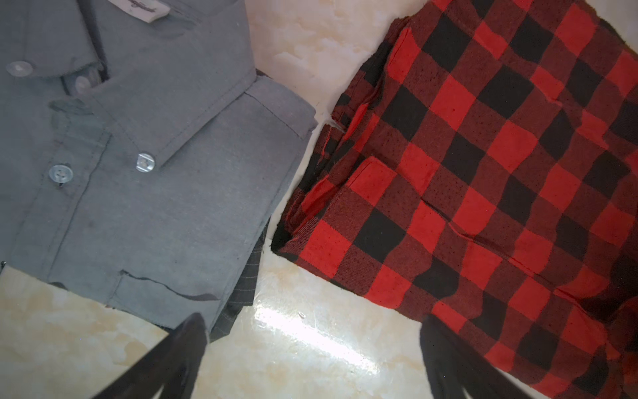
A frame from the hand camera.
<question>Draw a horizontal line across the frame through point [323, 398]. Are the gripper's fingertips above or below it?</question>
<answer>Above</answer>
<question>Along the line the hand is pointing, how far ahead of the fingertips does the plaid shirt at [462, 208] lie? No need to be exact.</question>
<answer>145 mm</answer>
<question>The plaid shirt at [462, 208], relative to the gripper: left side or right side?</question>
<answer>Right</answer>
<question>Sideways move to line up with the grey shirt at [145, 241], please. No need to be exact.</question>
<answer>Left by 121 mm</answer>
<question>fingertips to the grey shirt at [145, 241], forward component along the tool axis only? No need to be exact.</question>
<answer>74 mm</answer>
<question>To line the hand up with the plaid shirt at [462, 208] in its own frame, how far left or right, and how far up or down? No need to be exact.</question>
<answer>Right by 163 mm, down by 27 mm</answer>
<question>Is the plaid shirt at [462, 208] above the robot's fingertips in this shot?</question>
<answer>Yes</answer>
